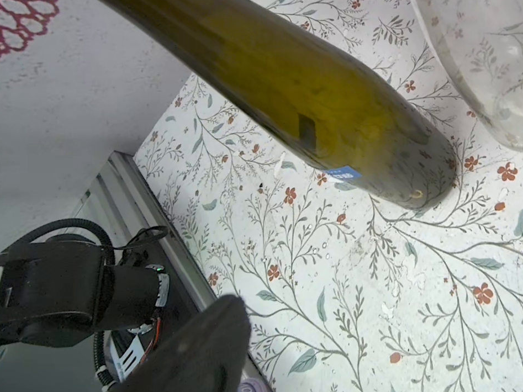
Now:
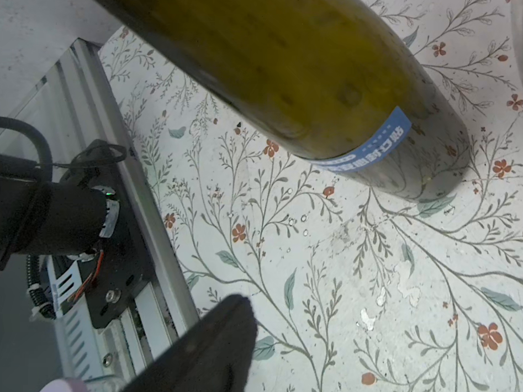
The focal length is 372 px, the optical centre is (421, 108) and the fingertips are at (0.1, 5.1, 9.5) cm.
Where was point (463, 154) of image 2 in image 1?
[441, 160]
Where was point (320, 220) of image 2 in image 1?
[337, 243]
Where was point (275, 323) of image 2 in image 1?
[314, 337]
